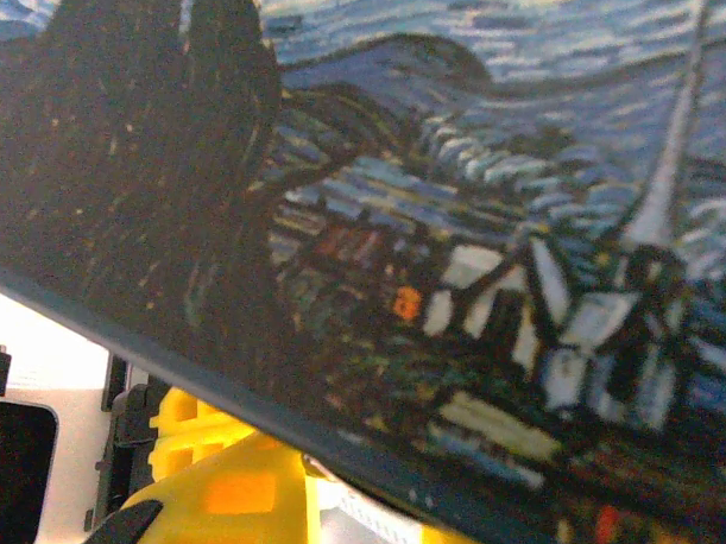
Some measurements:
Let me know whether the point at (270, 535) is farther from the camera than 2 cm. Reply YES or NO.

YES

